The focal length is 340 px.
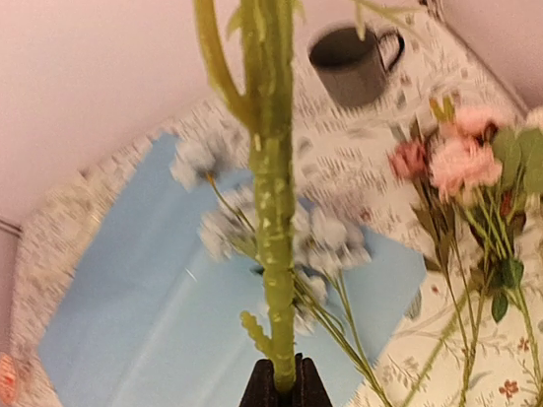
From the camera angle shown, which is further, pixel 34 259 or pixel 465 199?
pixel 34 259

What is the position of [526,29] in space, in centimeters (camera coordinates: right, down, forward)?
(30.2, -20.8, 28.0)

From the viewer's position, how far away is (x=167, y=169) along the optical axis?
57.1 cm

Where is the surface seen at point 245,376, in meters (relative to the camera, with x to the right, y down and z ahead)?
(-0.031, 0.205, 0.361)

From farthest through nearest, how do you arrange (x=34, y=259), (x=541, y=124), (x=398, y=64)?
(x=34, y=259) > (x=398, y=64) > (x=541, y=124)

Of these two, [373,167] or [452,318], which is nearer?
[452,318]

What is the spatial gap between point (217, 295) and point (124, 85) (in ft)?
1.340

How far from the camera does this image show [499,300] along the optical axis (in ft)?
0.859

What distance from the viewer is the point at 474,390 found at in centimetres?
24.9

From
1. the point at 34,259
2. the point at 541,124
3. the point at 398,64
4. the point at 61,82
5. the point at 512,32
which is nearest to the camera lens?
the point at 541,124

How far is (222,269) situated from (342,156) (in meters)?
0.216

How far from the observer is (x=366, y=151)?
41.2cm

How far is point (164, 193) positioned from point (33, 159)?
0.381m

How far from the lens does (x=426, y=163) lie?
340mm

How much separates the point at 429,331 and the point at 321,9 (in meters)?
0.506

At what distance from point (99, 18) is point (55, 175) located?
1.387 ft

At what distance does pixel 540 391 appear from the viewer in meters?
0.214

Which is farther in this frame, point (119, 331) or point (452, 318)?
point (119, 331)

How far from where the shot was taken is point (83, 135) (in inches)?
24.42

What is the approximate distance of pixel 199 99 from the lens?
2.017 ft

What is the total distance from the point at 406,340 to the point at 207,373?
0.244 m

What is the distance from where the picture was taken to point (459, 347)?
274mm

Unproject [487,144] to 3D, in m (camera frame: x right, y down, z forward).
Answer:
(0.215, -0.059, 0.284)
